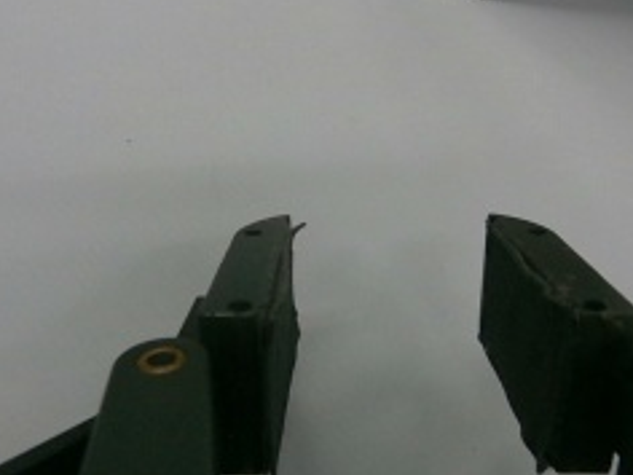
Estimate how far from the lens the spot at x=116, y=199 is.
A. 5.3 in
B. 2.6 in
Answer: A
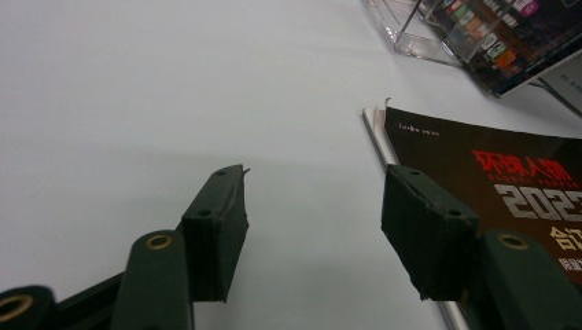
Estimate how far from the lens the spot at x=181, y=118 is.
A. 6.1 in
B. 3.2 in
Answer: A
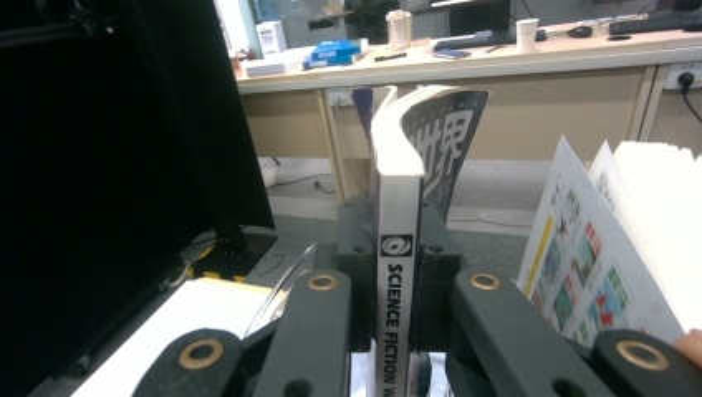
Estimate how far from the lens the spot at x=98, y=341 is.
A. 34.9 in
B. 50.4 in
Answer: B
